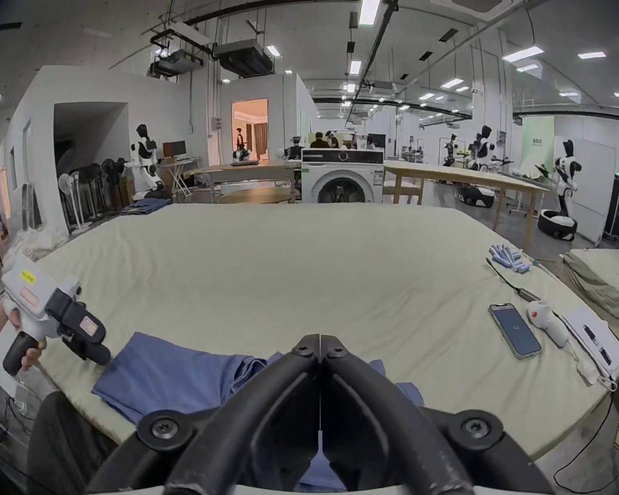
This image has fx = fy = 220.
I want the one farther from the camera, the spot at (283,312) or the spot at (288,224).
The spot at (288,224).

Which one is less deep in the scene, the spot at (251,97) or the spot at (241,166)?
The spot at (241,166).

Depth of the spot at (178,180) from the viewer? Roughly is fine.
425 cm.

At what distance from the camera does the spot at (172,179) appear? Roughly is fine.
408 cm.

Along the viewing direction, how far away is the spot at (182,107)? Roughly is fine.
478 cm.

